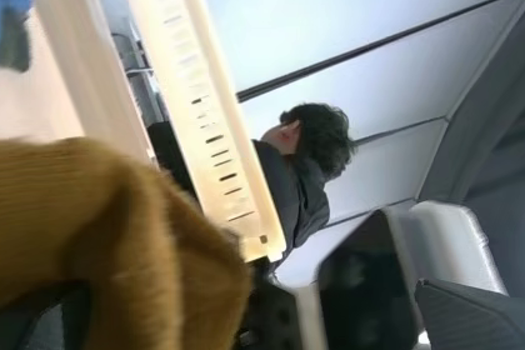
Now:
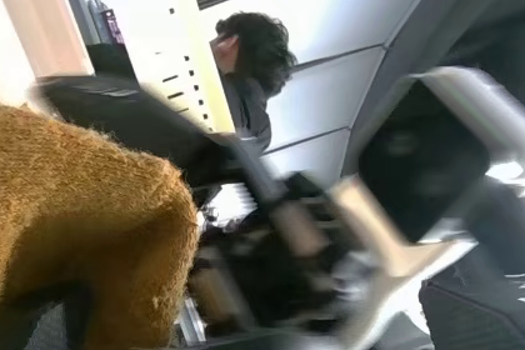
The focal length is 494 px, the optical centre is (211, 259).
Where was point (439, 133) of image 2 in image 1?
moved
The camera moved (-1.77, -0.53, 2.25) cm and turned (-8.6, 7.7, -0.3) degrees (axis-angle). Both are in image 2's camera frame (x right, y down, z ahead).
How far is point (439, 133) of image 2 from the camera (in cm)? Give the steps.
Same point in image 1: it moved, so can't triangulate
Depth ≈ 13.2 cm
